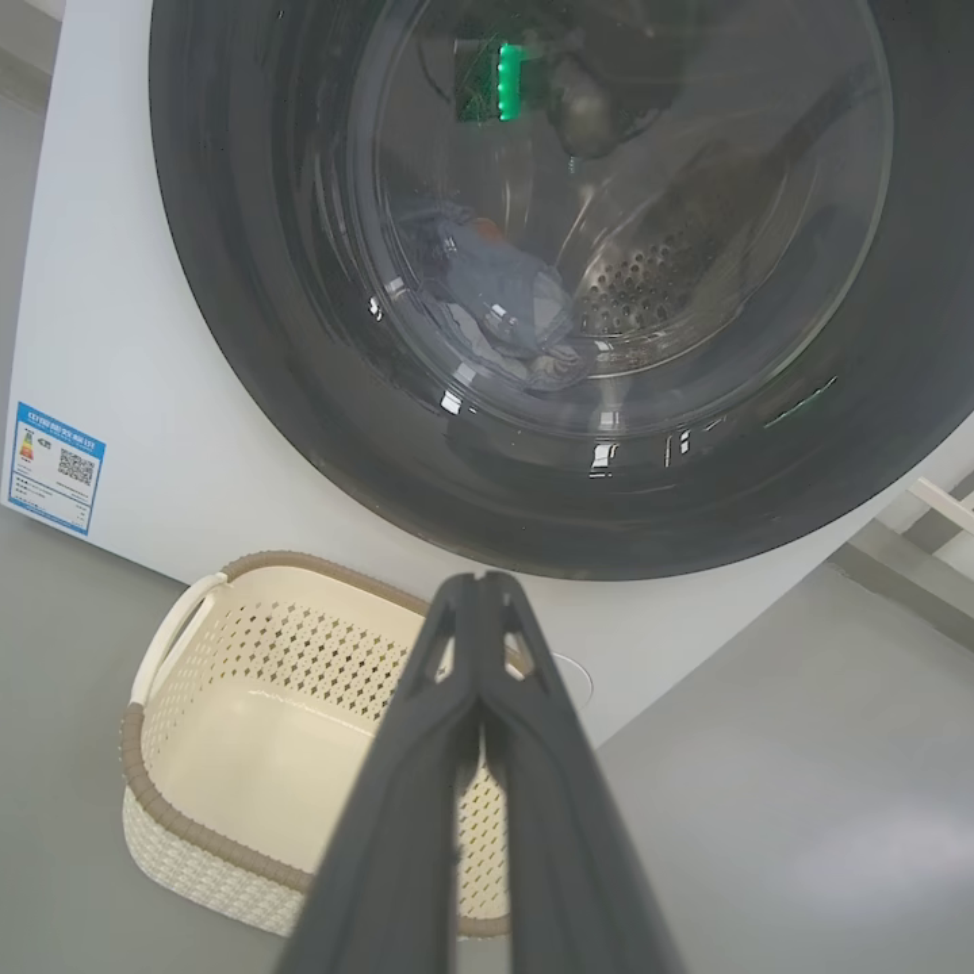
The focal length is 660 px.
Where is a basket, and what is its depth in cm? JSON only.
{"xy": [268, 650], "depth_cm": 56.9}
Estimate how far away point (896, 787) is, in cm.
103.5
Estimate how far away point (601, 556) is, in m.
0.471
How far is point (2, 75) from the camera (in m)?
0.969
